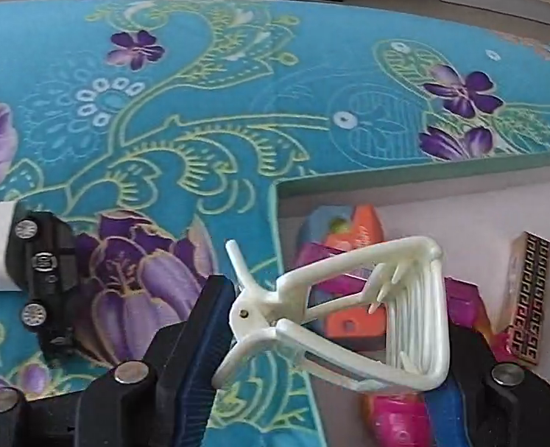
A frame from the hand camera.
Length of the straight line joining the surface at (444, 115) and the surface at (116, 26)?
255mm

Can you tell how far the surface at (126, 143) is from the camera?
254mm

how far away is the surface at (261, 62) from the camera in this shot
302mm

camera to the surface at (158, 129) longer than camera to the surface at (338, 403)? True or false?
true

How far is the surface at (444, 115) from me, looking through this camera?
297mm

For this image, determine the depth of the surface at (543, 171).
260mm

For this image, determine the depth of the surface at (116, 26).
308mm

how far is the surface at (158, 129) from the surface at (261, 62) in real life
92mm

